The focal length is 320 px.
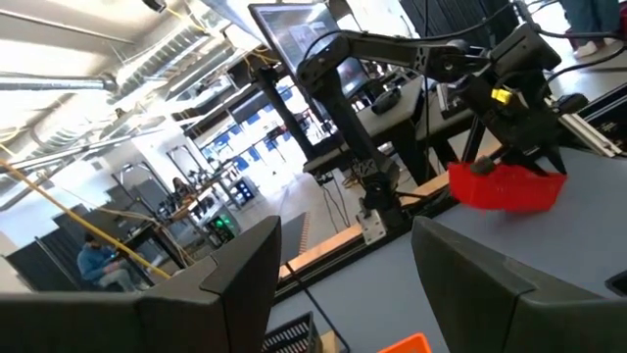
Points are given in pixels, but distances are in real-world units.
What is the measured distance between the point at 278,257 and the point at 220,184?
4.563m

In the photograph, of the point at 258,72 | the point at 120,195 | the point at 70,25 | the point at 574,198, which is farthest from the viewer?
the point at 120,195

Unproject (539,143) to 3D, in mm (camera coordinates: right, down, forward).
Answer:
(324, -52, 456)

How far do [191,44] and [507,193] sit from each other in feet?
13.904

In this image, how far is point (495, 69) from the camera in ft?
1.518

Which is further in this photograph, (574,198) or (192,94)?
(192,94)

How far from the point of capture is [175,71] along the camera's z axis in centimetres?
429.8

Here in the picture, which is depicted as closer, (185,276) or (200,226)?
(185,276)

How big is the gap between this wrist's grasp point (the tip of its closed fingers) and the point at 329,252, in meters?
0.700

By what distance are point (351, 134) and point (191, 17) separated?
3931 mm

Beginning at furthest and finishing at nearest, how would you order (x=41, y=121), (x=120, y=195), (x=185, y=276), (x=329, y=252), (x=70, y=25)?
(x=120, y=195)
(x=41, y=121)
(x=70, y=25)
(x=329, y=252)
(x=185, y=276)

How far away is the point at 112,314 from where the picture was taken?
3.4 cm

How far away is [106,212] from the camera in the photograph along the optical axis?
4.161 meters

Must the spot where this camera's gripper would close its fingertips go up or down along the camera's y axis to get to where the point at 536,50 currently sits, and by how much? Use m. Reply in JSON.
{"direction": "up", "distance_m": 0.194}

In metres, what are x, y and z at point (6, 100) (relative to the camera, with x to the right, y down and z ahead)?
(-3.131, -0.798, 3.177)

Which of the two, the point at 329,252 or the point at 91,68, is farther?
the point at 91,68

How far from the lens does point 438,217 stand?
0.675m

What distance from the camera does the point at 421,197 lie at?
741 millimetres

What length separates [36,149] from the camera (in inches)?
147.16

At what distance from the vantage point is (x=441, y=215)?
674 mm

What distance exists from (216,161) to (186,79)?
1.171 metres

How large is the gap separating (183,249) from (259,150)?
66.73 inches

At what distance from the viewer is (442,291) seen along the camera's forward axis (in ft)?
0.279

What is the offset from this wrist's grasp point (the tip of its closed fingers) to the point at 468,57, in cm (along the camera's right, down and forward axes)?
(21.8, -20.1, 35.9)

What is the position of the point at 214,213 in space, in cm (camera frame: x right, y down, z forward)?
(-141.5, 47.0, 440.1)

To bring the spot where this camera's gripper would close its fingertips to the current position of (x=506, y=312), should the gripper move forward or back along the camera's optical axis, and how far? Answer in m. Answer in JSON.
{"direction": "back", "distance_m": 0.049}

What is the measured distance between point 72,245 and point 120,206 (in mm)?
999
